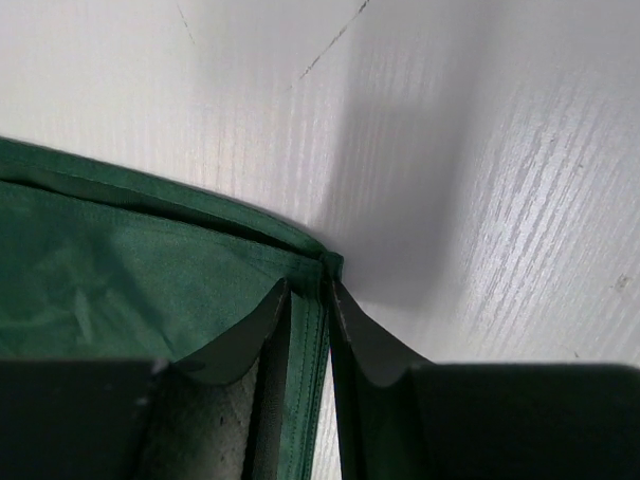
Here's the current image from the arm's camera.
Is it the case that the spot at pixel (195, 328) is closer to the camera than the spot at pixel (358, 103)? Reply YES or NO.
NO
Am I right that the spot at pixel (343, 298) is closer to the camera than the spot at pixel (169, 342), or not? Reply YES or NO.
YES
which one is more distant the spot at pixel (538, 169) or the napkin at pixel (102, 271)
napkin at pixel (102, 271)
